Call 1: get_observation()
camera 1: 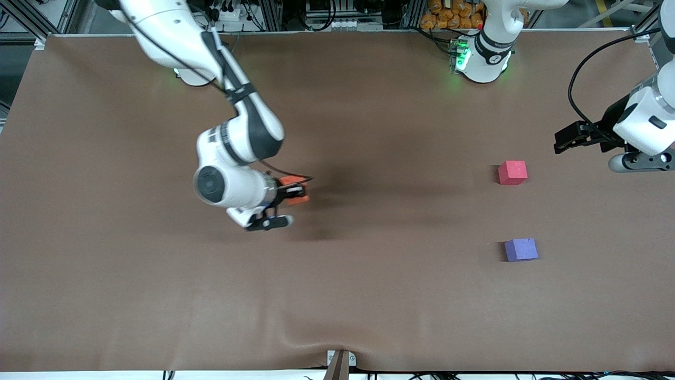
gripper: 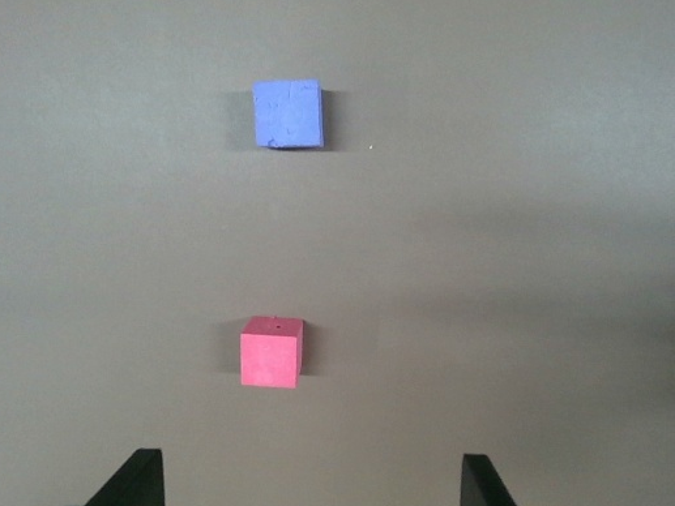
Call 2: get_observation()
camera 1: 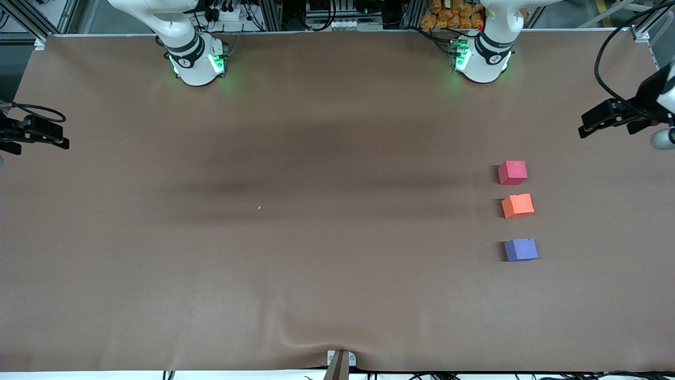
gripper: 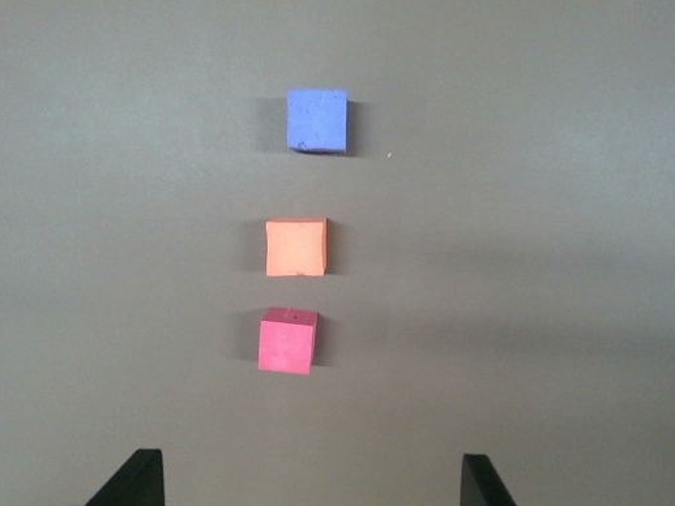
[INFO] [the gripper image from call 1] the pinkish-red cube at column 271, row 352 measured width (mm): 65
